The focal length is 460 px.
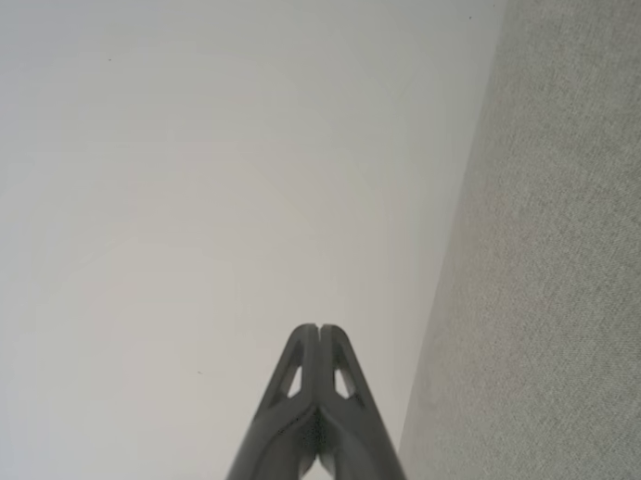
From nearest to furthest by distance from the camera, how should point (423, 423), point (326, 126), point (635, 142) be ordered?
point (635, 142) < point (423, 423) < point (326, 126)

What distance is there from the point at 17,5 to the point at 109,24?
103 millimetres

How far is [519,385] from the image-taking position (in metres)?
0.246

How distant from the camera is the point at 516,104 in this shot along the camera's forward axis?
270 mm

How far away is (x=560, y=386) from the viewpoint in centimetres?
20.8

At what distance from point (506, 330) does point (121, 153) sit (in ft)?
1.682

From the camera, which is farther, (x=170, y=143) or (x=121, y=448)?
(x=121, y=448)

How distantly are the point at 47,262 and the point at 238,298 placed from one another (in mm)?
273

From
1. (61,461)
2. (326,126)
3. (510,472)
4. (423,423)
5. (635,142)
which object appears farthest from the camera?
(61,461)

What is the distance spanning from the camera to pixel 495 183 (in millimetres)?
291

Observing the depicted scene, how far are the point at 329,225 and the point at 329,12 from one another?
0.253 meters

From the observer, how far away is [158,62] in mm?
546

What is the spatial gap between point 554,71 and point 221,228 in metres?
0.477

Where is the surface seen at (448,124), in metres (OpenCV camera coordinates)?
(0.163, -0.147, 0.591)

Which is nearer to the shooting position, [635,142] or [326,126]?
[635,142]

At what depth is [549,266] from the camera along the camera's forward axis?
22.0 centimetres

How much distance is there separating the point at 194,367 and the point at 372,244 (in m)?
0.347

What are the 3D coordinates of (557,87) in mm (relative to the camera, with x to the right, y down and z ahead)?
(114, -73, 222)

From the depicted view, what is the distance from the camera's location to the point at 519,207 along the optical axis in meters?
0.255

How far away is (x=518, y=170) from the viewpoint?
261 millimetres

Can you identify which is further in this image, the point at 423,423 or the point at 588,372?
the point at 423,423

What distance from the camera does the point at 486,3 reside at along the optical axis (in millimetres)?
520

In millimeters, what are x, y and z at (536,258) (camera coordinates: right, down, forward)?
(110, 9, 233)
